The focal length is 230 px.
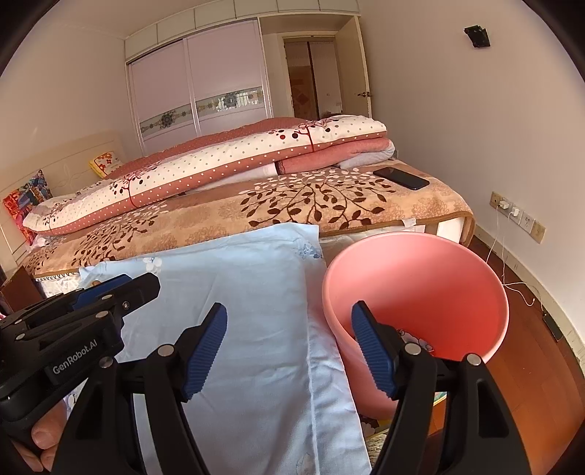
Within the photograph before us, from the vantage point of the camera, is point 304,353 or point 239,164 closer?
point 304,353

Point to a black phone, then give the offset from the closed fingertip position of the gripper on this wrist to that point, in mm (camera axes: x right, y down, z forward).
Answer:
(401, 178), offset (284, -216, 381)

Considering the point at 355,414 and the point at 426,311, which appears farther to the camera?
the point at 426,311

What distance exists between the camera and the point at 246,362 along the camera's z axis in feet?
0.675

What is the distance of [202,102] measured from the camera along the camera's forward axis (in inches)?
81.85

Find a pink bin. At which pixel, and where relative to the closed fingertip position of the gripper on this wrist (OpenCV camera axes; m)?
(421,278), offset (0.202, 0.010, 0.179)

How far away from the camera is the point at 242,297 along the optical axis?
11.35 inches

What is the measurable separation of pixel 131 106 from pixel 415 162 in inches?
131.05

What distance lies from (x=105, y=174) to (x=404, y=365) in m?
2.211

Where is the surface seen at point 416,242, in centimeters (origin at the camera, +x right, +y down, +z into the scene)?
(18.3, -0.8, 29.3)

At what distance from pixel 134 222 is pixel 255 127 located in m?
1.193

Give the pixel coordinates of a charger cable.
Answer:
(512, 212)

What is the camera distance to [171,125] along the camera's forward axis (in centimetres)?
218.2

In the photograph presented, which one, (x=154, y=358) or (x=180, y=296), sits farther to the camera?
(x=180, y=296)

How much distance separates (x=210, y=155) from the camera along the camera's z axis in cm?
59.1

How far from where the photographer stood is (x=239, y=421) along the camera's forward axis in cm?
15.0

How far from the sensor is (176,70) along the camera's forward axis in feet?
5.894

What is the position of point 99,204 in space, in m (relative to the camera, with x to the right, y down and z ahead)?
(-0.720, -0.166, 0.610)

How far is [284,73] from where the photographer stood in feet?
7.830

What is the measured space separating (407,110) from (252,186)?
71.18 inches
